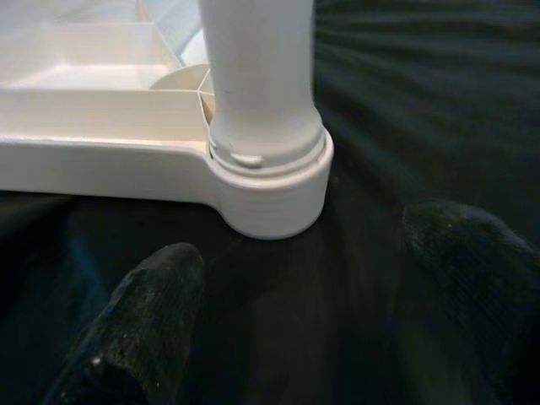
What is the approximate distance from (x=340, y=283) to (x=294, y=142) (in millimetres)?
68

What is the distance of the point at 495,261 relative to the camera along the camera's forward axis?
0.067 m

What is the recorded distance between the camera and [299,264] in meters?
0.163

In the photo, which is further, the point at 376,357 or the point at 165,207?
the point at 165,207

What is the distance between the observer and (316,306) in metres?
0.146

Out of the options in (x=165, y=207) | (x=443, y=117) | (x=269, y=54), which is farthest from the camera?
(x=443, y=117)

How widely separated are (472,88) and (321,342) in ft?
0.977

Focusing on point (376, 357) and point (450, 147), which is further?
point (450, 147)

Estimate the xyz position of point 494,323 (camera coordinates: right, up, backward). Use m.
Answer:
(0.043, -0.024, -0.065)

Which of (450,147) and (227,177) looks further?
(450,147)

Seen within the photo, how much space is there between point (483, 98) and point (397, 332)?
26.2cm

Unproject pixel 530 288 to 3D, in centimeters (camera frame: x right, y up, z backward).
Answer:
(4.6, -1.6, -6.0)

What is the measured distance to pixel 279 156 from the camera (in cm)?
14.3

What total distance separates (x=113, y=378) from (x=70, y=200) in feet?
0.528

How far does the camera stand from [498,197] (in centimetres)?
20.6

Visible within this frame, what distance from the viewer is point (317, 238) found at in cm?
17.5

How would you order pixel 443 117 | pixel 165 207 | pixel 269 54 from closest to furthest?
pixel 269 54 < pixel 165 207 < pixel 443 117

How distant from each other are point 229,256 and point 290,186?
47 mm

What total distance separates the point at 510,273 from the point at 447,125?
228 millimetres

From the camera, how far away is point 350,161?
0.703 ft

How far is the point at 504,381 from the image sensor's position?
63mm

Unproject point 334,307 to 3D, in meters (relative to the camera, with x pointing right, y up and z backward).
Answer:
(0.028, -0.047, -0.146)

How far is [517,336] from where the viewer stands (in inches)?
2.39
